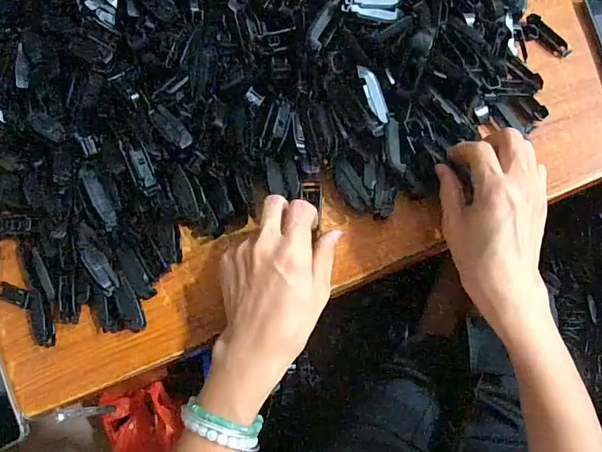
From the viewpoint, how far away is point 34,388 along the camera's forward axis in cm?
36.0

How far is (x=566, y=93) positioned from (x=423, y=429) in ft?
1.229

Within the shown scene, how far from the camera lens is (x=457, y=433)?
42.3cm

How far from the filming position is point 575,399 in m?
0.266

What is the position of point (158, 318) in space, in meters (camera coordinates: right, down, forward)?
(-0.118, 0.074, 0.363)

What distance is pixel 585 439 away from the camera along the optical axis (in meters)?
0.257

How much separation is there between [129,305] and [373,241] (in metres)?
0.204

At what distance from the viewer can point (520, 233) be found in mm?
271

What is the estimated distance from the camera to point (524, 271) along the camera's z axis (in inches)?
10.77

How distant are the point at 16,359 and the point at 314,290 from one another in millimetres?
299

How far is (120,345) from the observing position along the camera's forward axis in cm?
36.1

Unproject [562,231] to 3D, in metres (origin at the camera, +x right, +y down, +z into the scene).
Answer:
(0.456, 0.001, 0.721)

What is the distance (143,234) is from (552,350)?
0.317 metres

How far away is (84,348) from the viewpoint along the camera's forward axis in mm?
363

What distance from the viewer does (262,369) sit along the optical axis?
0.299 metres

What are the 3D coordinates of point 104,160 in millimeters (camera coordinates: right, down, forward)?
(-160, -56, 352)
